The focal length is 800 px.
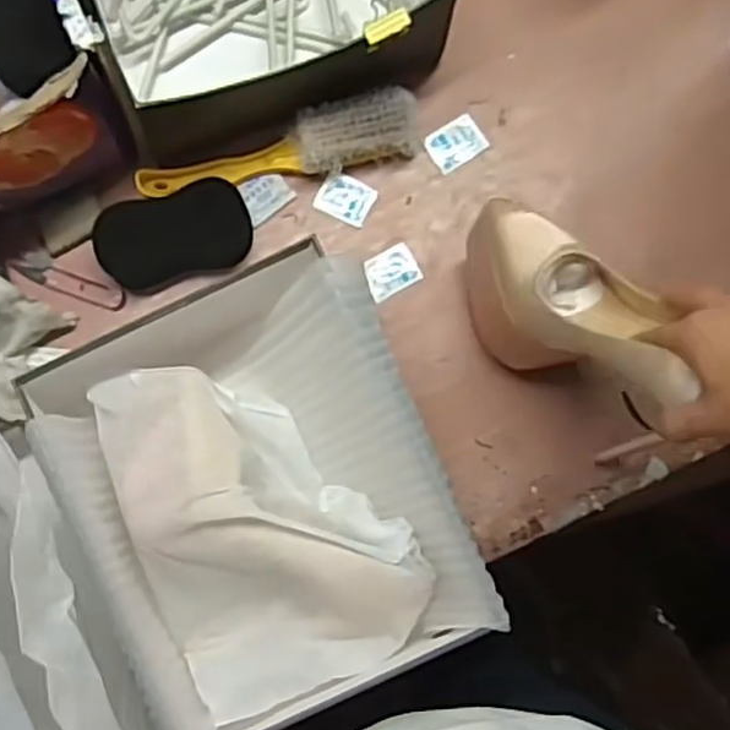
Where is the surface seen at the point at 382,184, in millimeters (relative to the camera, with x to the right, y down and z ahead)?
(6, -141, 707)

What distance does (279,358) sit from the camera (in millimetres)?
620

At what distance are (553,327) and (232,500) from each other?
9.98 inches

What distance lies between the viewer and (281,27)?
0.718 meters

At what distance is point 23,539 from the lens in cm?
39.0

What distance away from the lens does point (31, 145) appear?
601 millimetres

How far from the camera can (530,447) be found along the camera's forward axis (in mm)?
667

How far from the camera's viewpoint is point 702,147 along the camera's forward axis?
73.2 cm

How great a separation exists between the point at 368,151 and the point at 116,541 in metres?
0.373

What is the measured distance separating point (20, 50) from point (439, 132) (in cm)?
33.5

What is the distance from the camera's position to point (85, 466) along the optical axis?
1.792 feet

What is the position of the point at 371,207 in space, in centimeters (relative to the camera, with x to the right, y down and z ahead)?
(-0.3, -12.3, 70.6)

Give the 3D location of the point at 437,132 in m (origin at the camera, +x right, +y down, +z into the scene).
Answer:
(0.051, -0.182, 0.720)

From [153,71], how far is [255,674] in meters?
0.509

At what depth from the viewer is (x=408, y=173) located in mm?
713

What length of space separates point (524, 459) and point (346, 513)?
15.7 cm

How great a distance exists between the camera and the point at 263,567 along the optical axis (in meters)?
0.560

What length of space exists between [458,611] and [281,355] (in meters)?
0.231
